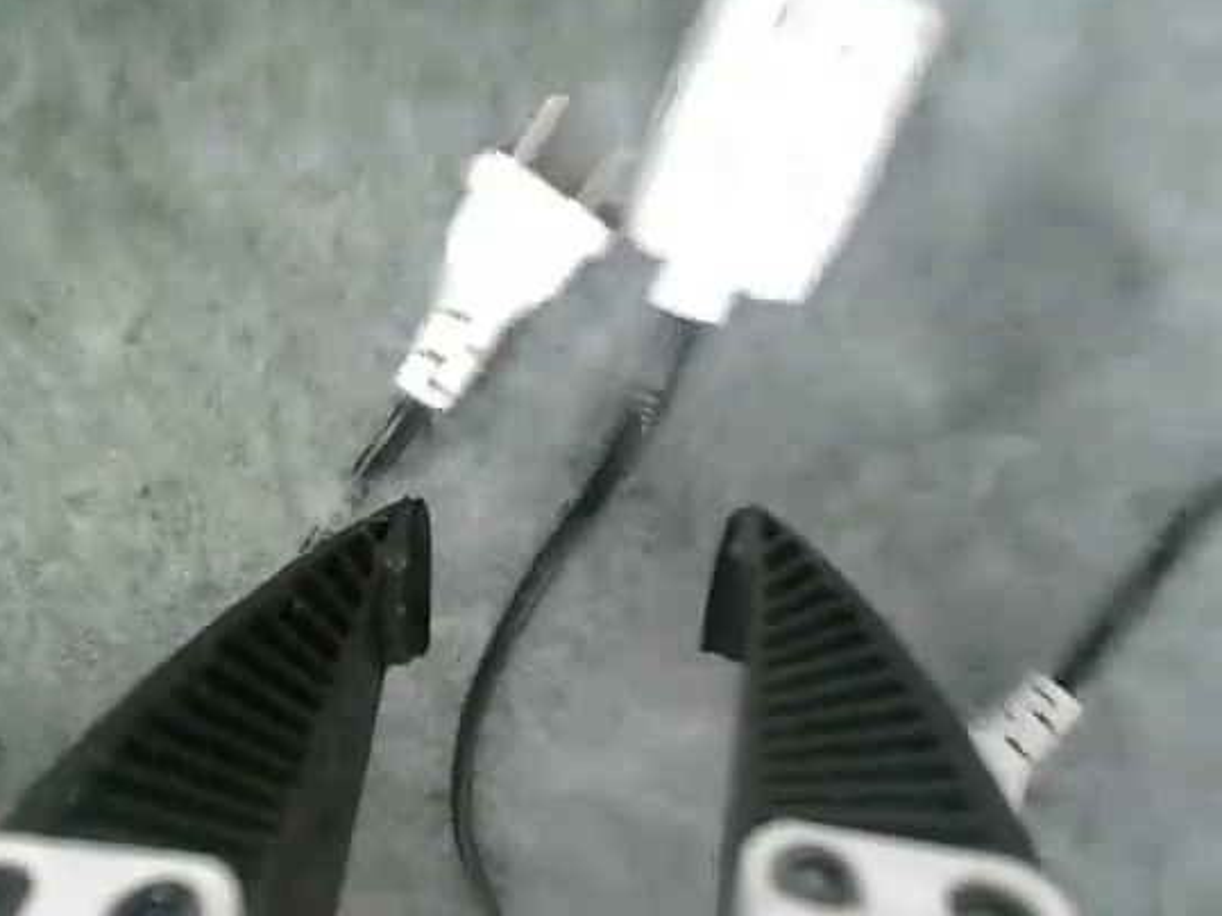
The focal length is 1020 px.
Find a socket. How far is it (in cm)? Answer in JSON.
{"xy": [781, 121], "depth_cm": 15.3}
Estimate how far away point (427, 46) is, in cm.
16.1
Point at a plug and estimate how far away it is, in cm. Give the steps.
Position in the image: (506, 246)
Endpoints: (454, 213), (543, 303)
Span in pixels = sqrt((543 - 454)^2 + (303 - 213)^2) = 127 px
Real span ≈ 2.1 cm
Depth = focal length * real span / span in pixels = 1020 * 2.1 / 127 = 16.9 cm
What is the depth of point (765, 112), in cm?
15.2
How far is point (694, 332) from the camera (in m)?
0.177
